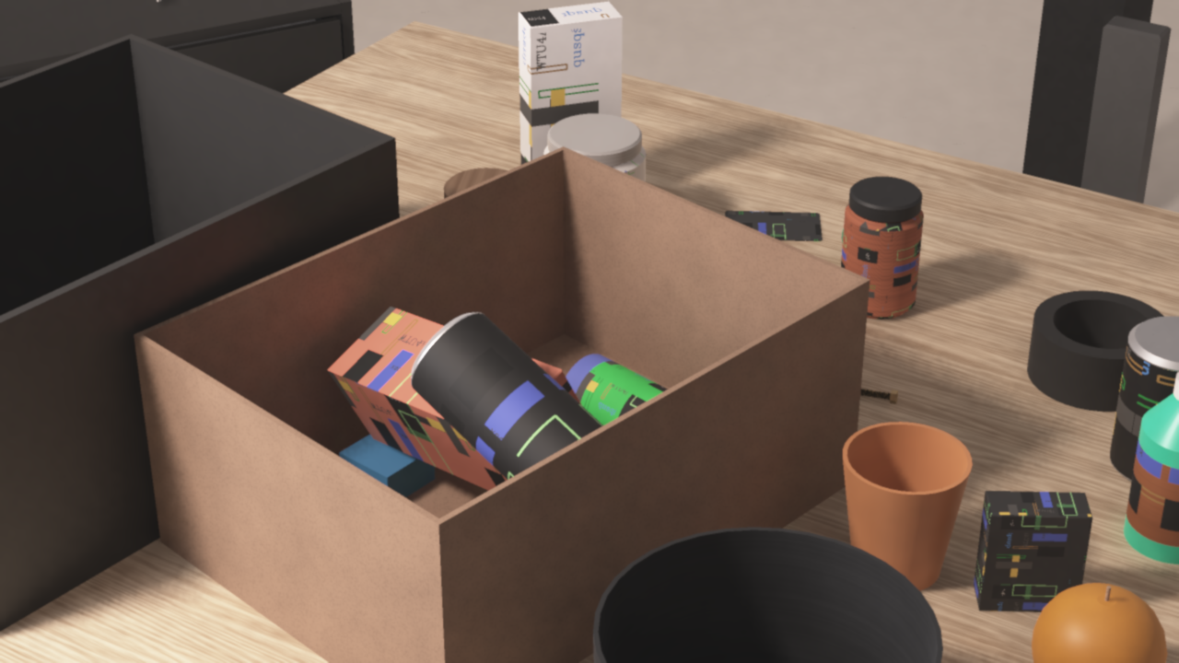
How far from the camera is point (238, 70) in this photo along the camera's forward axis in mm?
2380

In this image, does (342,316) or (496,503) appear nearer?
(496,503)

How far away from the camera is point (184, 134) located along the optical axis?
1.656 m

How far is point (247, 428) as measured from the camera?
1.291 m

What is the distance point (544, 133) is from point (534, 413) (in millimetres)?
600

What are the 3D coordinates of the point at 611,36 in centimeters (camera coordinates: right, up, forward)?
(1.9, 25.8, 179.2)

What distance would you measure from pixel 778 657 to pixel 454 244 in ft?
1.389

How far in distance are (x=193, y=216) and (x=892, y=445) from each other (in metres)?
0.629

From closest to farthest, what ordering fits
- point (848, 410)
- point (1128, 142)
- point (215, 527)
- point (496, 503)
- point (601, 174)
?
1. point (496, 503)
2. point (215, 527)
3. point (848, 410)
4. point (601, 174)
5. point (1128, 142)

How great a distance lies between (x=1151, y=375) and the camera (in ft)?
4.759

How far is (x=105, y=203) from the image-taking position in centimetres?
169.1

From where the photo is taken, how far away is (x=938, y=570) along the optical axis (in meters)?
1.396

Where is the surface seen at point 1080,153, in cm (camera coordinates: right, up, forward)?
(73.4, 26.6, 306.4)

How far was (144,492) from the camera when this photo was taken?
1416 millimetres

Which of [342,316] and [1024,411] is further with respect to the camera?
[1024,411]

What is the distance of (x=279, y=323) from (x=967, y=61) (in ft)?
8.437

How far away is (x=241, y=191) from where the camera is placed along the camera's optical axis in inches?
64.38

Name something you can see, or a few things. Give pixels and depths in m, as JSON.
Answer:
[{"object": "bolt", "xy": [881, 395], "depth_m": 1.595}]
